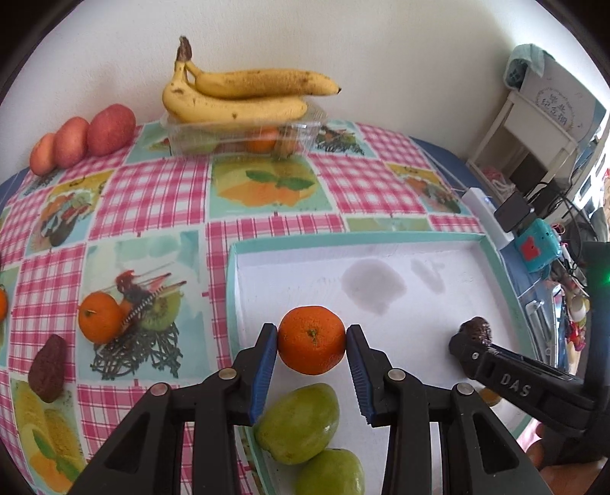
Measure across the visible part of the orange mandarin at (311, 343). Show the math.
True size ≈ 3.8 cm
Edges: (311, 305), (311, 375)
Size in the image = 375 - 305 = 70 px
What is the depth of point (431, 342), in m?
0.171
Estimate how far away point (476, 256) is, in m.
0.243
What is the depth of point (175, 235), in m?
0.167
